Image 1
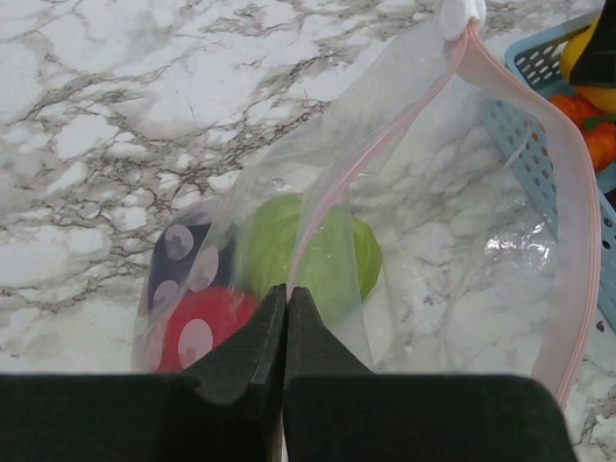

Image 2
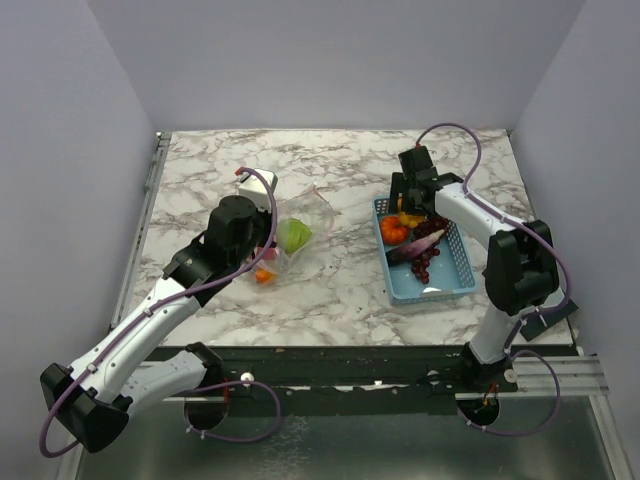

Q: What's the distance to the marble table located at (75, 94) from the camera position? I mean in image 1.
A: 43.9 cm
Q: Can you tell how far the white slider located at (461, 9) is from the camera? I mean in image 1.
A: 15.7 cm
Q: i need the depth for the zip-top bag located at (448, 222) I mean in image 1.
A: 41.5 cm
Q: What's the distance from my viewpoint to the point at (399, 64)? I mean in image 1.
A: 46.2 cm
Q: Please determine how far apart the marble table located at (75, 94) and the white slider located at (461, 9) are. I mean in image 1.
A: 39.9 cm
